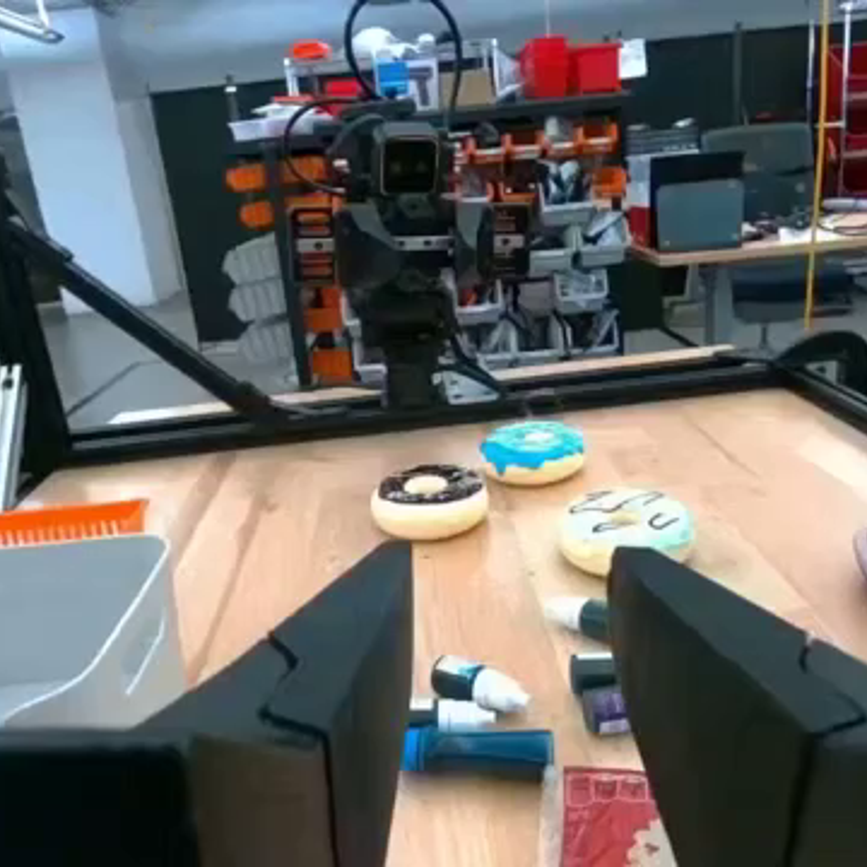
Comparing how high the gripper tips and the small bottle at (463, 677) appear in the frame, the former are higher.
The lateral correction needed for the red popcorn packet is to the right.
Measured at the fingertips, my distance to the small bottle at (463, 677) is 10.6 inches.
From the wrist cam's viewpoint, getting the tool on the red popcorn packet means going down.
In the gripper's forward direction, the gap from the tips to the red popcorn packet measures 4.2 inches.
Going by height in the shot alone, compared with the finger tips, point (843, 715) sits lower.
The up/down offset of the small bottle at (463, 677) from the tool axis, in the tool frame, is 6.9 inches down.
